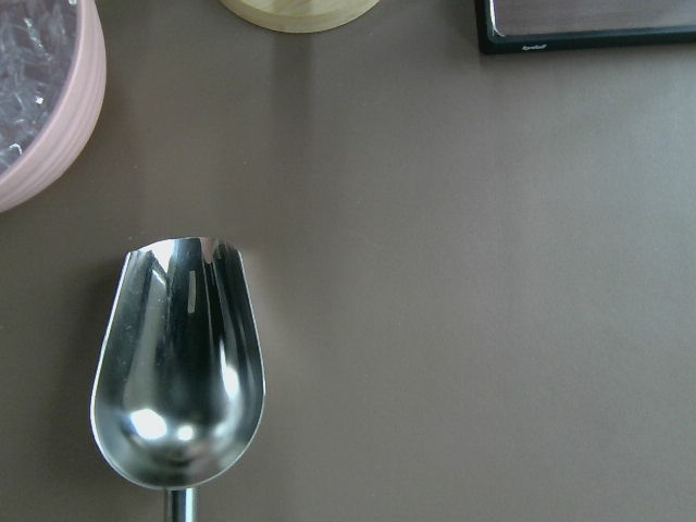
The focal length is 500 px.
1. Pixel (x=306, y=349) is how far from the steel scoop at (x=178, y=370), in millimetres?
78 mm
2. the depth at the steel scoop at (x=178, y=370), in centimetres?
29.4 cm
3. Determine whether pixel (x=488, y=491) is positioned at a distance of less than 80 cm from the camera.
yes
